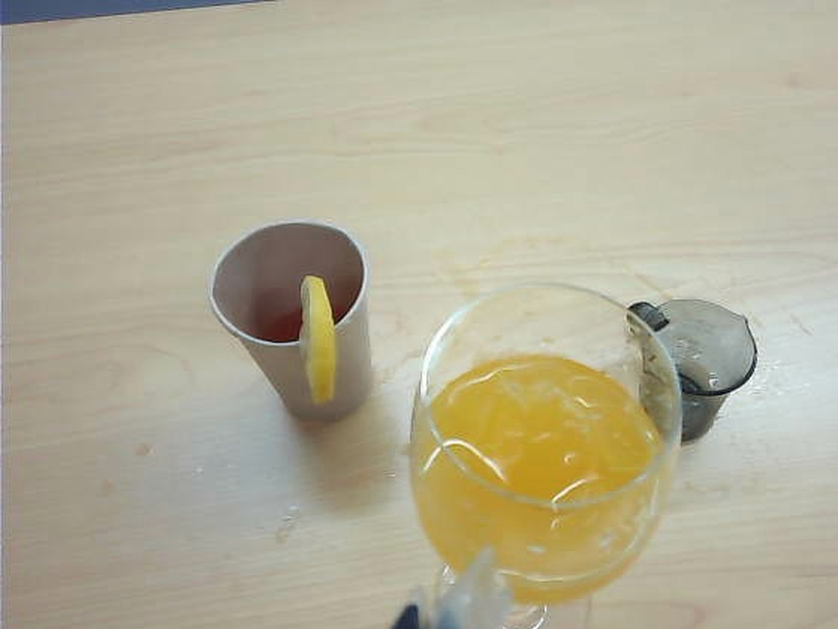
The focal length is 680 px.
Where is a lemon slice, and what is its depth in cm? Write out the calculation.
Location: (317, 336)
Edges: (311, 275), (323, 402)
Apparent span = sqrt((323 - 311)^2 + (402 - 275)^2) = 128 px
Real span: about 5.4 cm
Depth = focal length * real span / apparent span = 680 * 5.4 / 128 = 28.7 cm
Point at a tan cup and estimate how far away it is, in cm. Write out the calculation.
Location: (258, 276)
Edges: (286, 222), (294, 414)
Apparent span = sqrt((294 - 286)^2 + (414 - 222)^2) = 192 px
Real span: about 10.2 cm
Depth = focal length * real span / apparent span = 680 * 10.2 / 192 = 36.1 cm
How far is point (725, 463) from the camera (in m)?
0.373
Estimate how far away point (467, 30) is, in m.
0.589
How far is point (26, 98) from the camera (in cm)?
52.4
